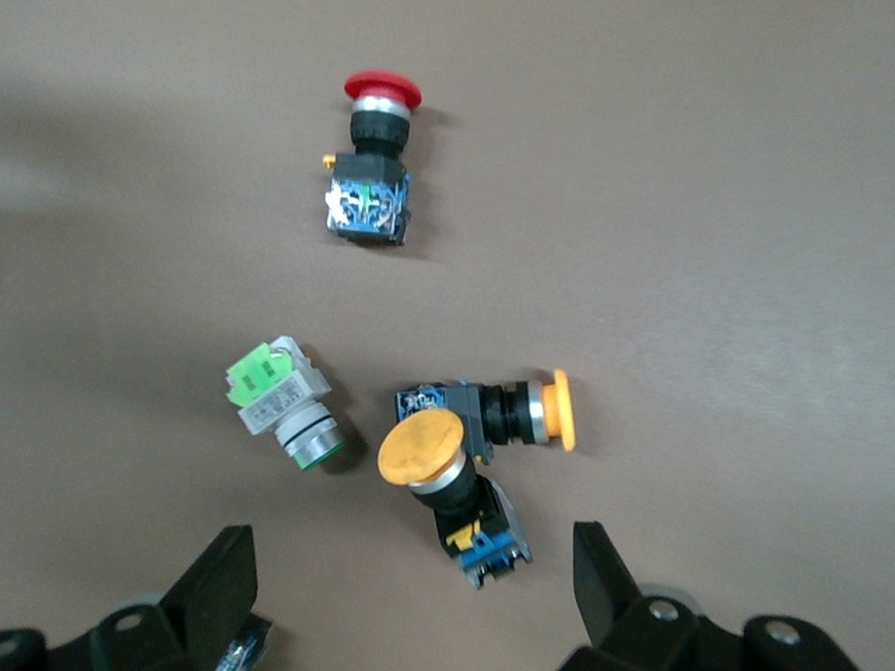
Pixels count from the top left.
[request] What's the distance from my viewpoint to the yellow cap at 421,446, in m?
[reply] Looks like 0.214 m.
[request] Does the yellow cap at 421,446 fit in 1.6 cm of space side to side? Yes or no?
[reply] no
